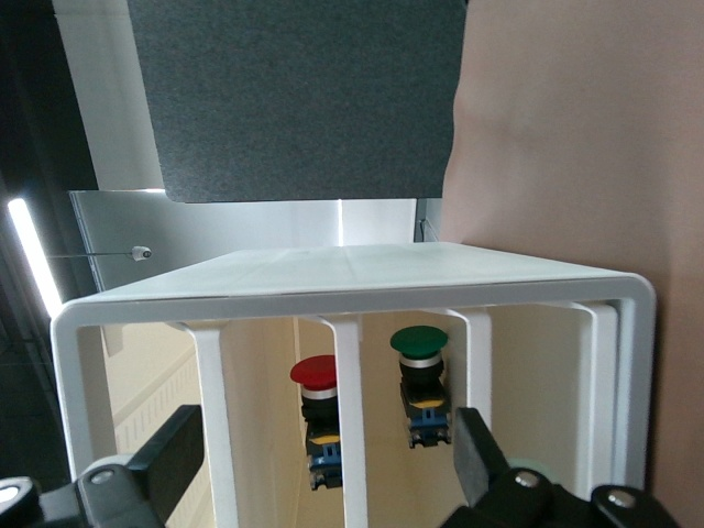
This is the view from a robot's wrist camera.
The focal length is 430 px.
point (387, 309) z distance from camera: 20 cm
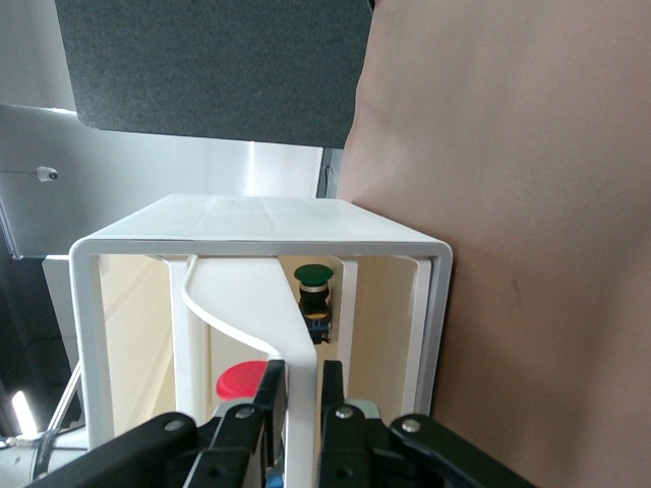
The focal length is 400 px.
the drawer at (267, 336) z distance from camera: 18 cm
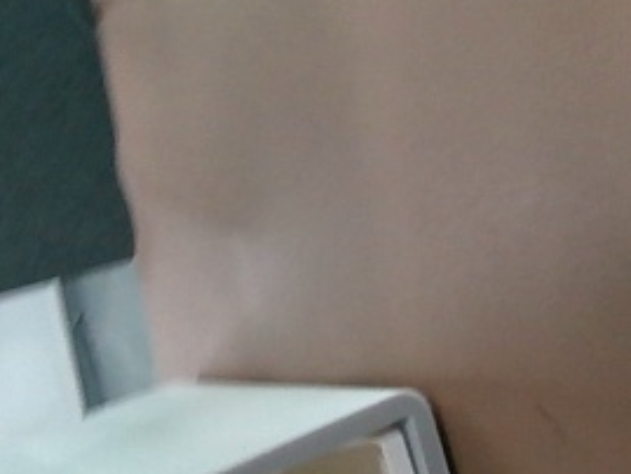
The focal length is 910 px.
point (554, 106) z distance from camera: 32 cm
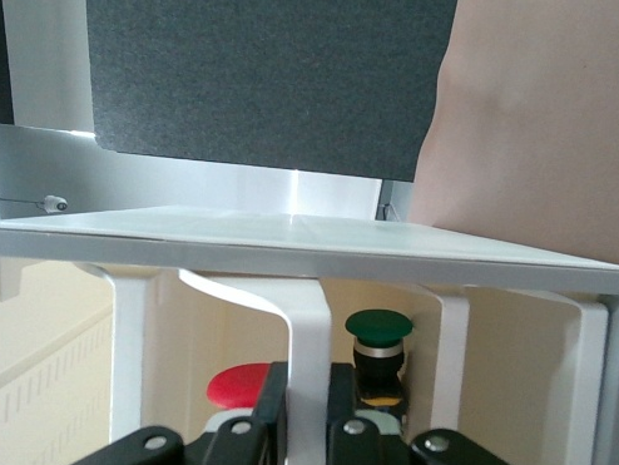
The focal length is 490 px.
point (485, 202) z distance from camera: 40 cm
